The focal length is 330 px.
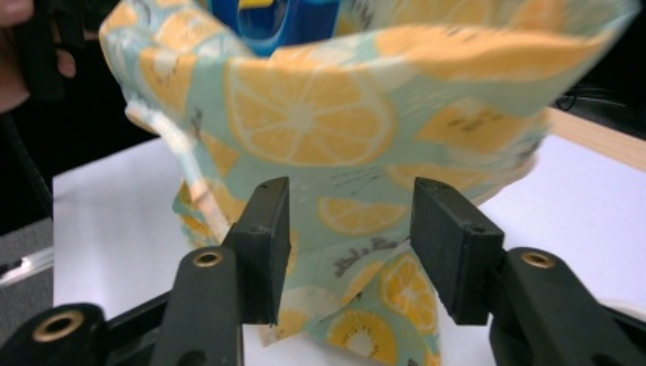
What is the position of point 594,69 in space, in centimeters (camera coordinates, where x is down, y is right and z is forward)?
(-56.3, 135.5, 163.4)

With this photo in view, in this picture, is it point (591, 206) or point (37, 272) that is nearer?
point (591, 206)

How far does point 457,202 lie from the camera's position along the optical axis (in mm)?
83

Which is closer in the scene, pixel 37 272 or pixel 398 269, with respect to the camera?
pixel 398 269

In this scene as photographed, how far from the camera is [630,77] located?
1.37 metres

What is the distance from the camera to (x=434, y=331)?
20.4 centimetres

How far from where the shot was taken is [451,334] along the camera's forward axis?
22.2cm

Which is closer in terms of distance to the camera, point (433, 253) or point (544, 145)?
point (433, 253)

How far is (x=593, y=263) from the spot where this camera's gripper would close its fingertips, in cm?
24.8

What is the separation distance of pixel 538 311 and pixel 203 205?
12.4 cm

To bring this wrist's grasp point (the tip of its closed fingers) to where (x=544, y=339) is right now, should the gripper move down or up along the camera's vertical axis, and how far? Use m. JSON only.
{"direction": "down", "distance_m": 0.017}

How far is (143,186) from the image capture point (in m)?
0.38

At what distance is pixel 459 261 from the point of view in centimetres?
7.2

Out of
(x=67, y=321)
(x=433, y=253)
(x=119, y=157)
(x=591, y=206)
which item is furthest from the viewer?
(x=119, y=157)

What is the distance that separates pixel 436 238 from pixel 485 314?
20 mm

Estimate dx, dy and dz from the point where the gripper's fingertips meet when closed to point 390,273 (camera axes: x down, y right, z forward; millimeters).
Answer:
(50, 33, 92)

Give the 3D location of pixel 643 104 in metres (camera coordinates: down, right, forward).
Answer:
(-0.301, 1.240, 1.272)

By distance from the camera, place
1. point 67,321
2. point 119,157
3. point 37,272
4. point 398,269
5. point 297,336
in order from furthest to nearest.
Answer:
point 37,272
point 119,157
point 297,336
point 398,269
point 67,321

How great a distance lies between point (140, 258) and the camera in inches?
11.77

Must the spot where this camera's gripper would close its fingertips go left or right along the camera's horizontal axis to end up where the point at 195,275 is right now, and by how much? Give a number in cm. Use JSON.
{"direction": "left", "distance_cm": 3.3}

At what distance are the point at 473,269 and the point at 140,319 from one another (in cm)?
6.8

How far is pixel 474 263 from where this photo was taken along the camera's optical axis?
7.0 centimetres

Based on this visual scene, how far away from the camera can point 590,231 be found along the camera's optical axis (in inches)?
10.73

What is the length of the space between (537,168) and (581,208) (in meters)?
0.06

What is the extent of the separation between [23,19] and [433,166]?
27.7 cm

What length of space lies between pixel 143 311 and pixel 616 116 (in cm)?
197.8

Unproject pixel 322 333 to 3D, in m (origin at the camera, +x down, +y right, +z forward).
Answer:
(0.094, 0.000, 0.207)
